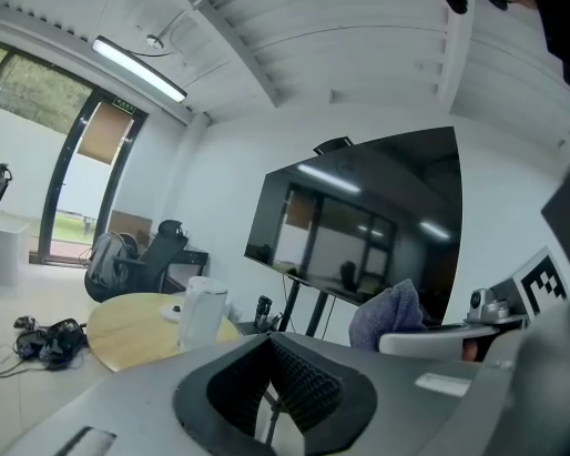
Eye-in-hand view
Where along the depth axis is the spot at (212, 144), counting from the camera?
Its depth is about 217 centimetres.
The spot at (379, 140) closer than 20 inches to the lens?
no
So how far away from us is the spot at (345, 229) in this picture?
Around 70 centimetres.
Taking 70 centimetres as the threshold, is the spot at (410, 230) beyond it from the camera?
no
